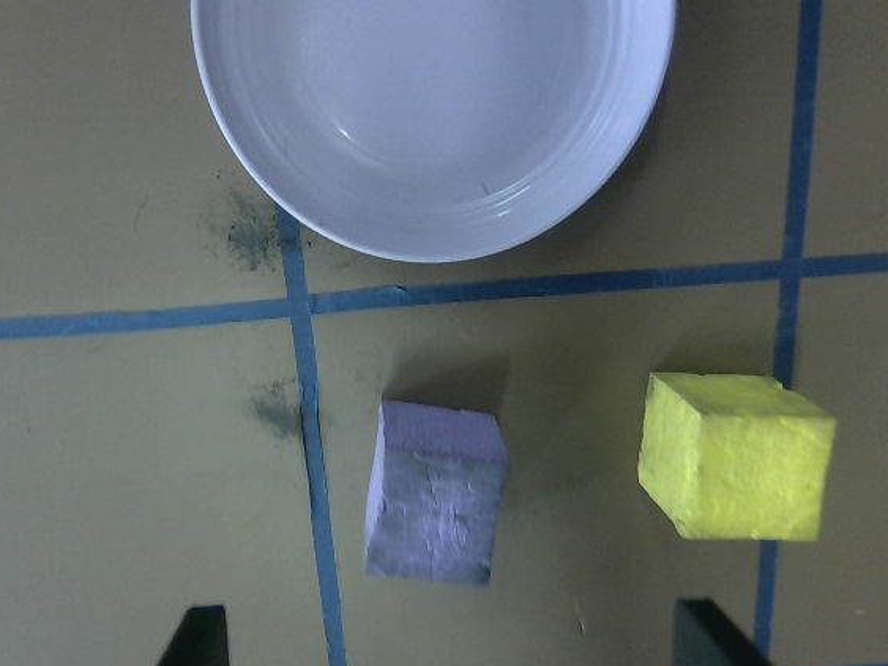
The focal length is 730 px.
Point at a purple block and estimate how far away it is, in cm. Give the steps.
Location: (440, 463)
Opposite edges: (425, 578), (447, 409)
Apparent span = √((447 − 425)² + (578 − 409)²) = 170 px
Real span ≈ 8.1 cm
Depth = focal length × real span / apparent span = 730 × 8.1 / 170 = 34.8 cm
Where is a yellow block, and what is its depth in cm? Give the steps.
Location: (735, 452)
Opposite edges: (641, 454), (828, 459)
Apparent span = √((828 − 641)² + (459 − 454)²) = 187 px
Real span ≈ 8.3 cm
Depth = focal length × real span / apparent span = 730 × 8.3 / 187 = 32.4 cm
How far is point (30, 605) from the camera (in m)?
0.403
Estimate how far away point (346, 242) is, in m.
0.323
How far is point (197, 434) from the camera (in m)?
0.376
